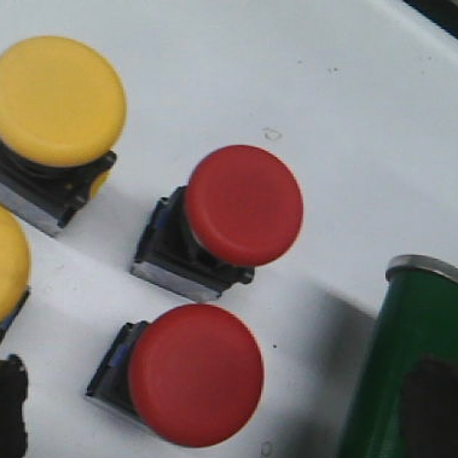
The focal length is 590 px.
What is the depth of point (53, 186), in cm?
19.6
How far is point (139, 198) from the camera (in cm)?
24.7
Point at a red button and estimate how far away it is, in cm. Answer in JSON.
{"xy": [196, 371], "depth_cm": 16.0}
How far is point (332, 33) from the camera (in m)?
0.304
